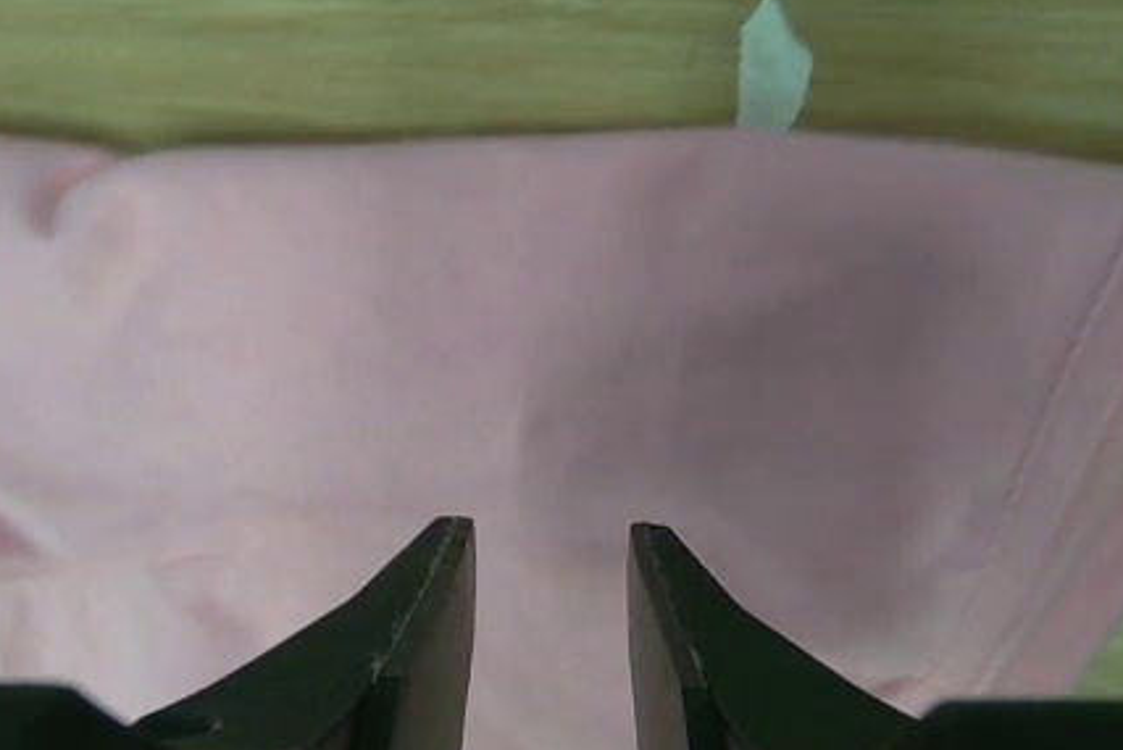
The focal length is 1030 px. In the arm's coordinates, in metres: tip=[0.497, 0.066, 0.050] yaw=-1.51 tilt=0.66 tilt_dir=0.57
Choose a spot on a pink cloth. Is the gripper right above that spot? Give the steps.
Pink cloth: pixel (77, 414)
Going straight down, the gripper lands at: (607, 479)
Offset right in the picture: about -0.113 m
Offset up in the picture: about -0.001 m
Picture right, in the arm's axes = (cos(yaw), sin(yaw)) = (cos(-1.51), sin(-1.51)) = (0.061, -0.998)
Picture up, in the arm's axes = (-sin(yaw), cos(yaw)) = (0.998, 0.061)
Move = offset right * picture right + offset up * picture up = -0.113 * (0.061, -0.998) + (-0.001) * (0.998, 0.061) = (-0.008, 0.113) m
New position = tip + move = (0.497, 0.066) + (-0.008, 0.113) = (0.489, 0.179) m
Distance to move = sqrt((-0.008)^2 + 0.113^2) = 0.113 m
Lined up (within 0.02 m)? 0.113 >= 0.02, so no
